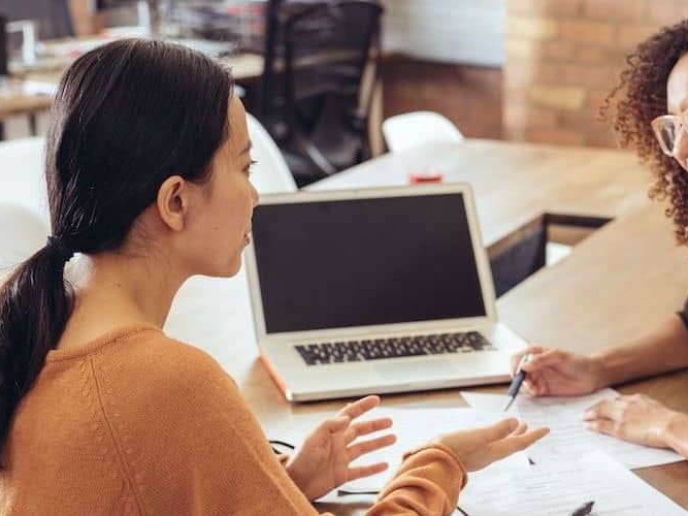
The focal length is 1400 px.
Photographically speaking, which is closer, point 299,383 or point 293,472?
point 293,472

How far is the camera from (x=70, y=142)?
1.18m

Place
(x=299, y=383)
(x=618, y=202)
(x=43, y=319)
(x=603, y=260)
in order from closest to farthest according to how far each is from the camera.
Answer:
(x=43, y=319) < (x=299, y=383) < (x=603, y=260) < (x=618, y=202)

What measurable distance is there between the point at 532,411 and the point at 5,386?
2.66ft

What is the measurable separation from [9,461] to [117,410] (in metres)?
0.12

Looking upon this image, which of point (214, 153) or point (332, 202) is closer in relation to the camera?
point (214, 153)

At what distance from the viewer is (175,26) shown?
5.74 metres

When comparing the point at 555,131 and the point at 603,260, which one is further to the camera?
the point at 555,131

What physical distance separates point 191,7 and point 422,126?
2034 mm

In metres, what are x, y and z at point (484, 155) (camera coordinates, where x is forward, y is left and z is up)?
(3.51, -0.35, 0.26)

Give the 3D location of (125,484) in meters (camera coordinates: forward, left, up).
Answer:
(1.19, 0.18, -0.19)

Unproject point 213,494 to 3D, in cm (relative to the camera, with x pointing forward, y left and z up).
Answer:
(120, 11, -20)

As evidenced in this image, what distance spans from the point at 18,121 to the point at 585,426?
3106mm

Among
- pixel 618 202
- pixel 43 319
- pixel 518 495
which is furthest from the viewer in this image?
pixel 618 202

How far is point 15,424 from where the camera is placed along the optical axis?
121cm

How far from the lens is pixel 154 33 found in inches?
226

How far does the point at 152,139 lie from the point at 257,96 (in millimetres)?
3924

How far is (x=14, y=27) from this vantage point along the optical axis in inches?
203

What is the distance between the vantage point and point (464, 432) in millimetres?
1502

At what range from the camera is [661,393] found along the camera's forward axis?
1.88 m

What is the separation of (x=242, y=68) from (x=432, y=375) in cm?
340

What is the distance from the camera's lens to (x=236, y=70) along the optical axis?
5104 mm

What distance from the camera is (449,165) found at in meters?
3.38
